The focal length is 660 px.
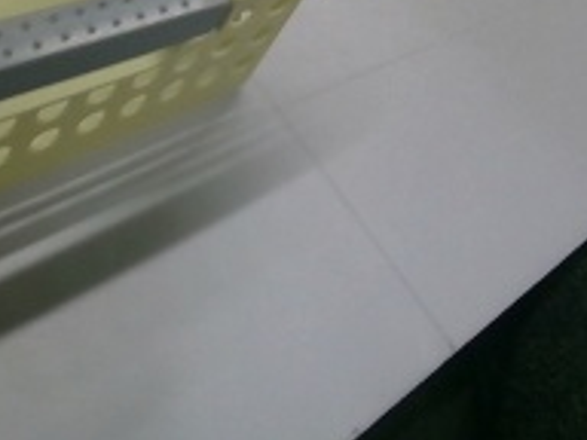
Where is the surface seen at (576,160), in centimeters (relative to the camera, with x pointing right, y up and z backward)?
(12.7, 2.8, -30.9)

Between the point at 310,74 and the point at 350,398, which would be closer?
the point at 350,398

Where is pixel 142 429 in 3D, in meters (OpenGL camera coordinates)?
(-0.040, -0.055, -0.175)

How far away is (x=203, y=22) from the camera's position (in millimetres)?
146

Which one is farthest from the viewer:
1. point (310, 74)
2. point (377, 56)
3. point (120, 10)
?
point (377, 56)

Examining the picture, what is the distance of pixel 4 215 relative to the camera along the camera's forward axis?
18.5 centimetres

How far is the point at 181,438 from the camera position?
179 mm

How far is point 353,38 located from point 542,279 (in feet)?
0.408

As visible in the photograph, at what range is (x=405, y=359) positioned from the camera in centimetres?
22.1

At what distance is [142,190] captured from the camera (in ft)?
0.681

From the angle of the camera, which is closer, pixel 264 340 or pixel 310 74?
pixel 264 340

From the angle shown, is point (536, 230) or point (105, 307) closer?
point (105, 307)

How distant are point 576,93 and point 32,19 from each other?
0.287m

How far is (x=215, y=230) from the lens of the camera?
21.2 cm

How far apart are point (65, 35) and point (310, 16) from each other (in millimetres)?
173

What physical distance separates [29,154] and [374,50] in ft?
0.530

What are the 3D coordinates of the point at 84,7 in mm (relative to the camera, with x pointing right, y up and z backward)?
(-42, 43, -127)

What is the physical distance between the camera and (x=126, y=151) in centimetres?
21.2

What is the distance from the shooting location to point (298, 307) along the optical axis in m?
0.212

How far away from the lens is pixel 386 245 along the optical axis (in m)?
0.239

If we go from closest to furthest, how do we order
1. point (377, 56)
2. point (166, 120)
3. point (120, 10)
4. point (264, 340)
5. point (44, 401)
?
point (120, 10), point (44, 401), point (264, 340), point (166, 120), point (377, 56)

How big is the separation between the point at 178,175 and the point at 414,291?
0.090 metres

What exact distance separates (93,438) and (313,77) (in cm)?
15.8
